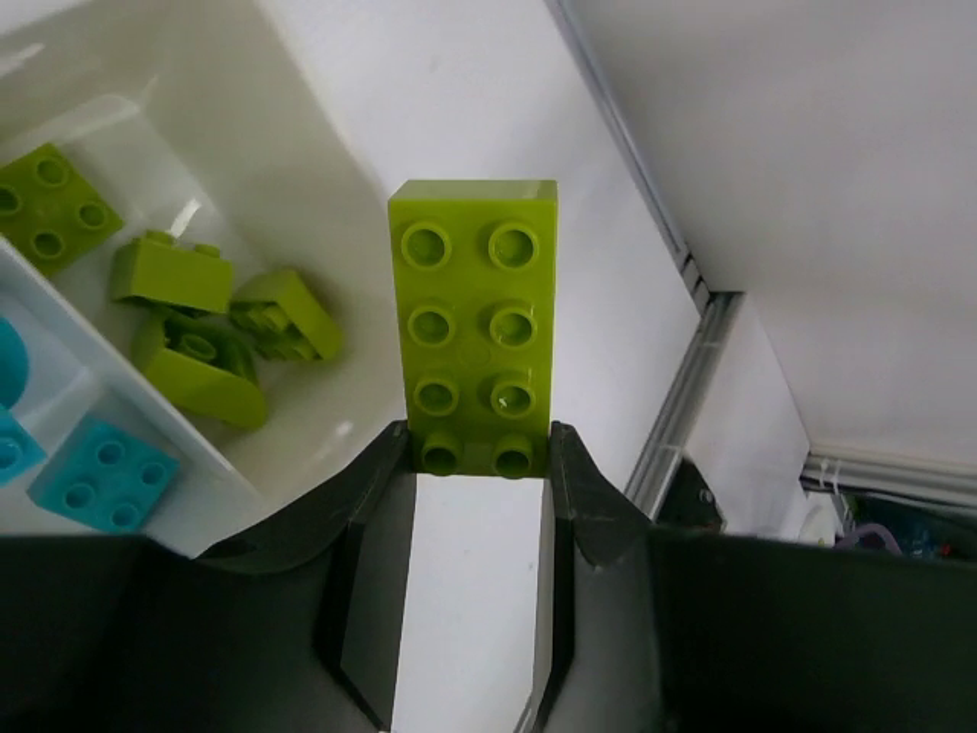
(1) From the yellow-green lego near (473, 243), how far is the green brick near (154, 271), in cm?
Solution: 13.7 centimeters.
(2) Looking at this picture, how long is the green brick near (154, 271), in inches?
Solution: 1.5 inches.
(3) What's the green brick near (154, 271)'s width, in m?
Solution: 0.020 meters.
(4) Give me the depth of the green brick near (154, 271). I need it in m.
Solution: 0.197 meters.
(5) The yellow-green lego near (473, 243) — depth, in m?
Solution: 0.113 meters.
